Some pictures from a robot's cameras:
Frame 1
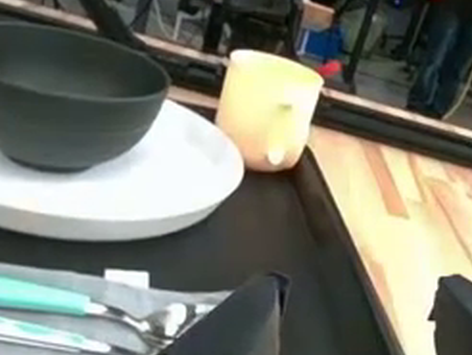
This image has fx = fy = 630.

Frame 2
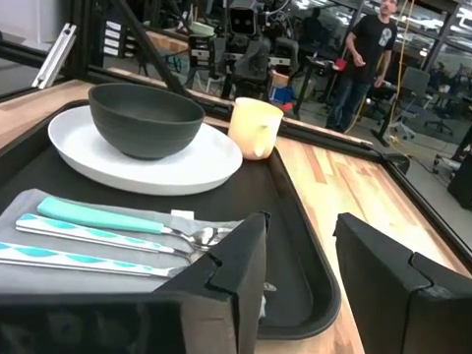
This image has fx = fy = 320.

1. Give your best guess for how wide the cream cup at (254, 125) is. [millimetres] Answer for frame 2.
85 millimeters
